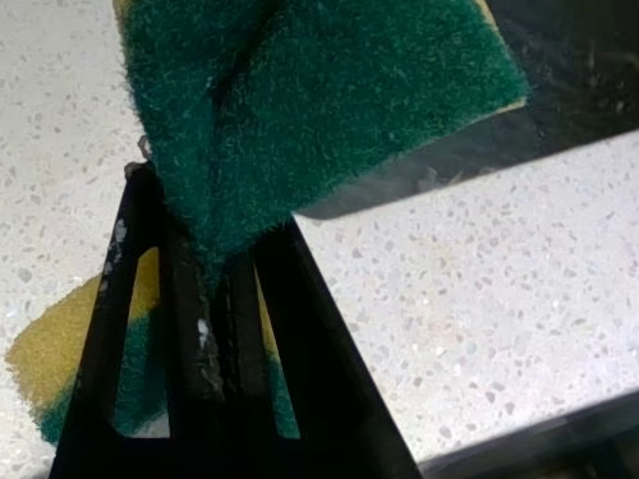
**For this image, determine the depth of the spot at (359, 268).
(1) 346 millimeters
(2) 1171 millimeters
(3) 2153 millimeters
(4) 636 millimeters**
(1) 346 millimeters

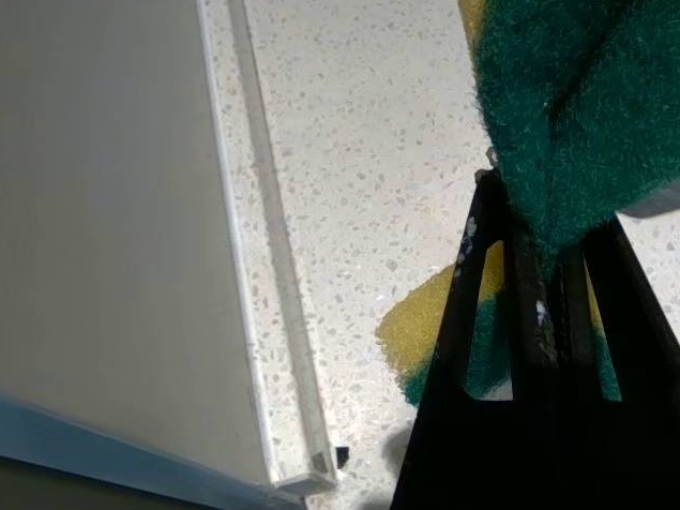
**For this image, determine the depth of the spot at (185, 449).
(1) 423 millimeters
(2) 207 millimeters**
(2) 207 millimeters

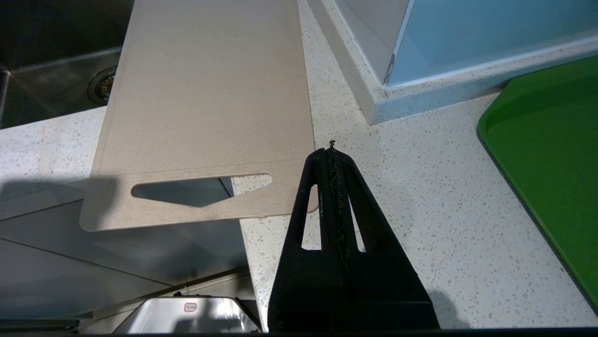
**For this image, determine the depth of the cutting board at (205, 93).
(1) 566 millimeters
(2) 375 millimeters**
(2) 375 millimeters

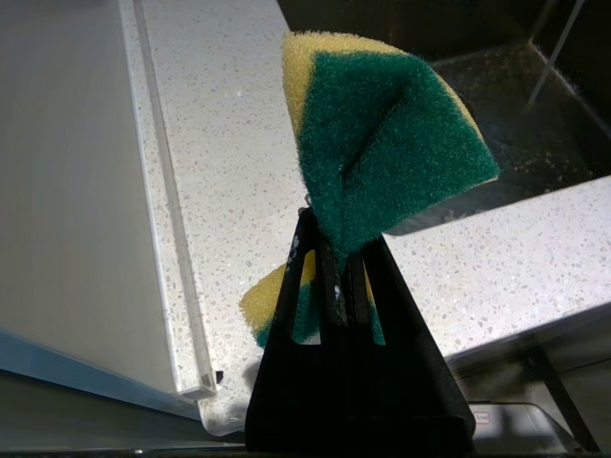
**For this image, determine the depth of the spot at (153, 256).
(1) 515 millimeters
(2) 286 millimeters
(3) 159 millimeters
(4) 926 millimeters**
(2) 286 millimeters

